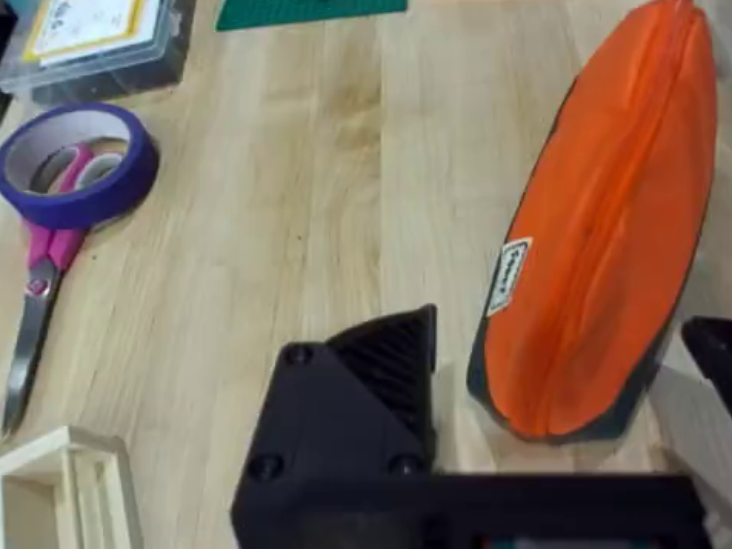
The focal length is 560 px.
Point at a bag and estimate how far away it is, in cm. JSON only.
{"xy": [609, 228], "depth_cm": 20.5}
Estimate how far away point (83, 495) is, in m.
0.271
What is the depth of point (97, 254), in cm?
37.1
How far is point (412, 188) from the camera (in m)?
0.350
